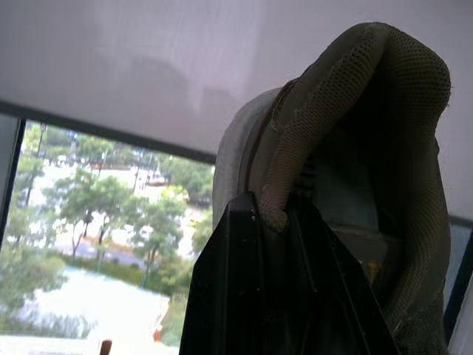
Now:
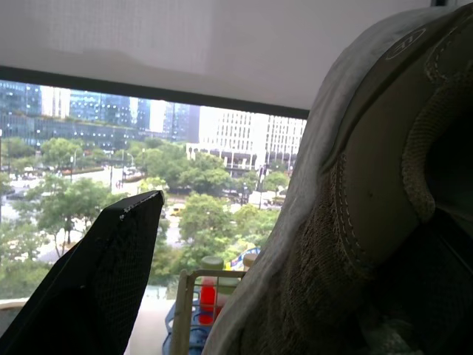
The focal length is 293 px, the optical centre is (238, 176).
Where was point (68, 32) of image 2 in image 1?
[165, 96]
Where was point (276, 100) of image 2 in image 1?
hidden
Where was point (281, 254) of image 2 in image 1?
on the gripper
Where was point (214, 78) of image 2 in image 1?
hidden
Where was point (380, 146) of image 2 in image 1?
on the gripper
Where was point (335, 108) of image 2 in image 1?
on the gripper
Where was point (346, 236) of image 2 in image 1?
on the gripper
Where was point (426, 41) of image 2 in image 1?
on the gripper
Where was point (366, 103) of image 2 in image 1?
on the gripper
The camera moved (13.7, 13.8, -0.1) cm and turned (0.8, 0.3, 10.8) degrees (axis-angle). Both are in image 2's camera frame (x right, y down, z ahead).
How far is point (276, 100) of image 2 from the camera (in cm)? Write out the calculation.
Same point in image 1: hidden, so can't triangulate
Depth by eye ≈ 59.9 cm
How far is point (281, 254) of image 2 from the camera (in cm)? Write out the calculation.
Same point in image 1: it moves with the camera, so can't triangulate
Depth by eye ≈ 8.6 cm
